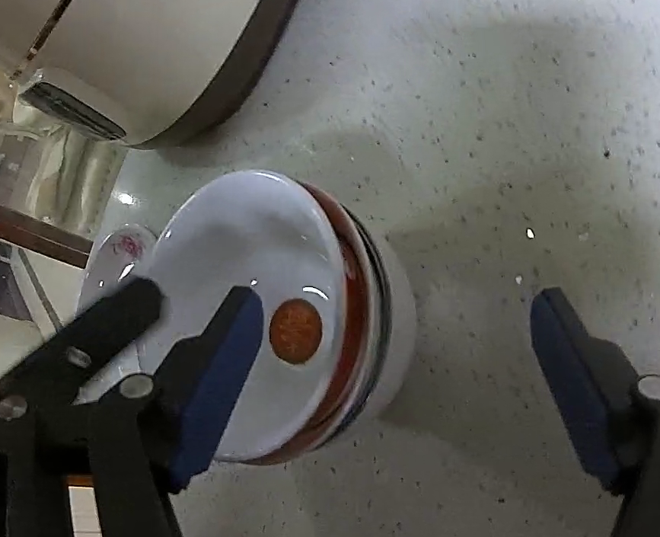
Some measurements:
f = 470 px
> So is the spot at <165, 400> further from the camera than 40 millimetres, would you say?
Yes
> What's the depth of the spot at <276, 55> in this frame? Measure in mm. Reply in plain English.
298 millimetres.
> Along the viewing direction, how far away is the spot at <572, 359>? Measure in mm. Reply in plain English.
About 86 millimetres from the camera.
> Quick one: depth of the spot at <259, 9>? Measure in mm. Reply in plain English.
Depth: 280 millimetres.
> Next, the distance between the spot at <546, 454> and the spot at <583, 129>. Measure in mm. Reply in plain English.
approx 131 millimetres
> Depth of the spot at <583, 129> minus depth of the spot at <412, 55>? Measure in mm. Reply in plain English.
Depth difference is -59 millimetres.
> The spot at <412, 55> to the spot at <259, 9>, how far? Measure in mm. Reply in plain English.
About 126 millimetres.
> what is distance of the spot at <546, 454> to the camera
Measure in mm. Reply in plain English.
Its depth is about 157 millimetres.
